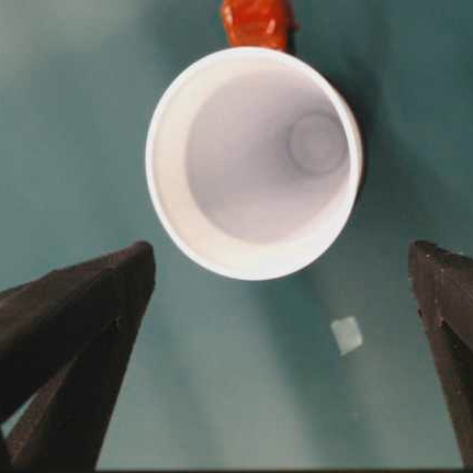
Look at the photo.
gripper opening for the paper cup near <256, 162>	79 mm
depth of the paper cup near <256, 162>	299 mm
